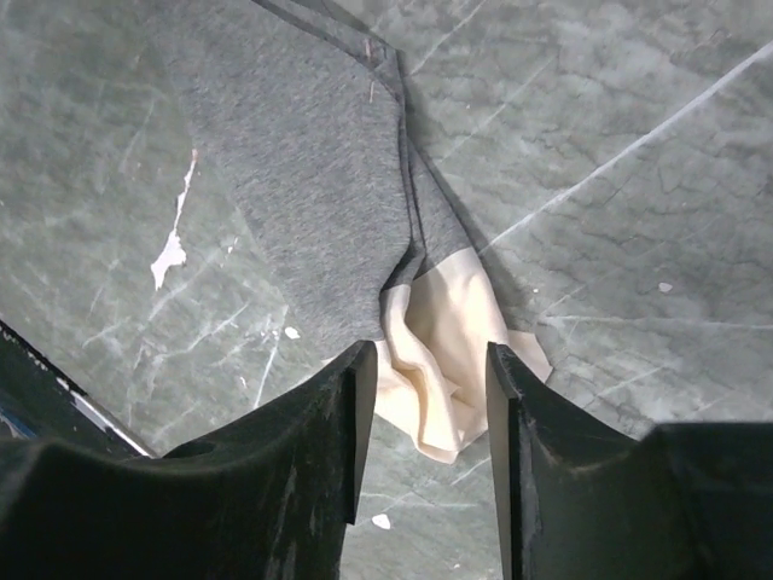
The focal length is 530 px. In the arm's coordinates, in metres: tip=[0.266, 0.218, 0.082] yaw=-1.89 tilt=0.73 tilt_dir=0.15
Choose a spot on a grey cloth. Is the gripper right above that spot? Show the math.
Grey cloth: at (277, 69)
Spot straight below the gripper: (500, 298)
Error right in the picture ~ -0.103 m
Error up in the picture ~ 0.092 m
Picture right, in the arm's axes = (cos(yaw), sin(yaw)) = (cos(-1.89), sin(-1.89)) = (-0.314, -0.949)
Picture up, in the arm's axes = (-sin(yaw), cos(yaw)) = (0.949, -0.314)
Move = error right * picture right + error up * picture up = -0.103 * (-0.314, -0.949) + 0.092 * (0.949, -0.314) = (0.120, 0.069) m
Goal = tip + move = (0.266, 0.218) + (0.120, 0.069) = (0.386, 0.287) m
Distance to move = sqrt(0.120**2 + 0.069**2) = 0.138 m
Lined up (within 0.02 m)? 0.138 >= 0.02, so no
